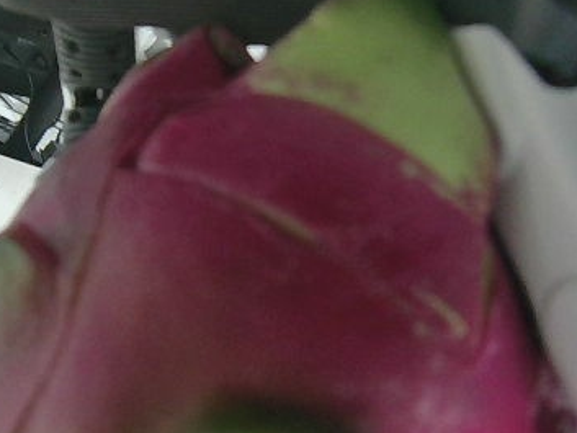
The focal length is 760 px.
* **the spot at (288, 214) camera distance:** 7.4 centimetres
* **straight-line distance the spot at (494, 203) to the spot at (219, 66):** 3.3 centimetres
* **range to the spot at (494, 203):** 8.0 centimetres
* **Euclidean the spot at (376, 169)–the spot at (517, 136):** 1.5 centimetres
